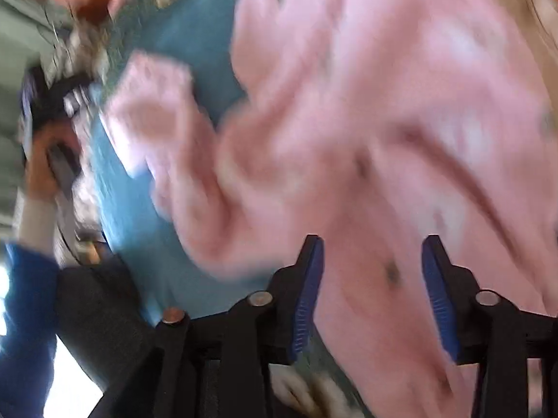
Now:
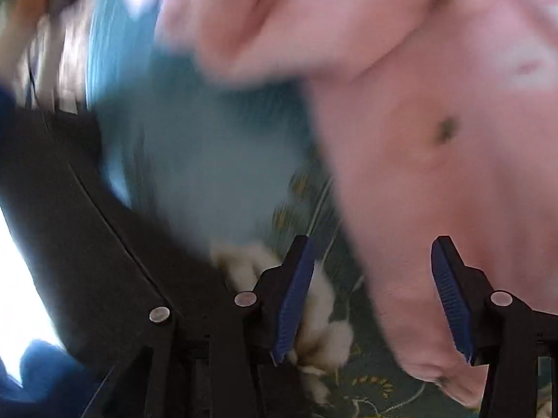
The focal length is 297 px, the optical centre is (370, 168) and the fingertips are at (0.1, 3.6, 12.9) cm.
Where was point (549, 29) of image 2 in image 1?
[454, 173]
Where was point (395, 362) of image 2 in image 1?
out of view
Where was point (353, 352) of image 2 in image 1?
out of view
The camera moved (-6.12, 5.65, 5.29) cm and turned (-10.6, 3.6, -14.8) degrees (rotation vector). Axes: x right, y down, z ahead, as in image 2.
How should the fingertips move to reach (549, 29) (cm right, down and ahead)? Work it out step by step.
In image 1: (454, 173)
Lens distortion: too large to triangulate
Depth by eye ≈ 14.5 cm
Right of the camera ≈ 11.1 cm
Down from the camera ≈ -8.6 cm
From the fingertips = (right, down, depth) - fingertips = (11.1, -8.6, 14.5) - (0.1, 3.6, 12.9) = (11.0, -12.2, 1.6) cm
Would the fingertips close on that exact spot? no
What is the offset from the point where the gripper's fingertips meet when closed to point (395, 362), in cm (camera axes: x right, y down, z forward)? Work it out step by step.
In image 1: out of view, so can't triangulate
Depth by eye ≈ 17.2 cm
Right of the camera ≈ 1.7 cm
Down from the camera ≈ 13.3 cm
From the fingertips = (right, down, depth) - fingertips = (1.7, 13.3, 17.2) - (0.1, 3.6, 12.9) = (1.6, 9.7, 4.3) cm
Would the fingertips close on that exact spot? no
